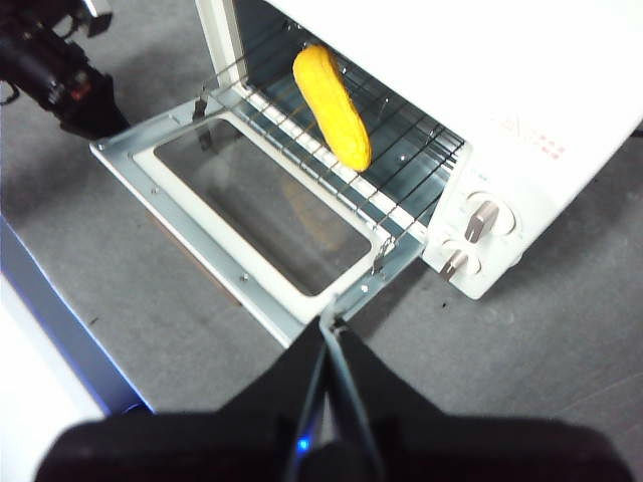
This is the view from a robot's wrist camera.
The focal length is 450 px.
Would you say the surface at 508,387 is behind the surface at 590,90, depth-wise, from the camera's view? yep
Can you tell how far the surface at 181,238 is from the camera? Measure in m. approx. 0.386 m
For this image, determine the depth of the surface at 72,258. Measure in m. approx. 0.453 m
How far is the surface at 446,456 from where the picture was taken? Measure in m. approx. 0.053 m
How far away from the viewer does the surface at 403,32 sit? Measure in m. approx. 0.316 m
So how far away from us is the surface at 33,194 in this picture? Measure in m. approx. 0.484 m
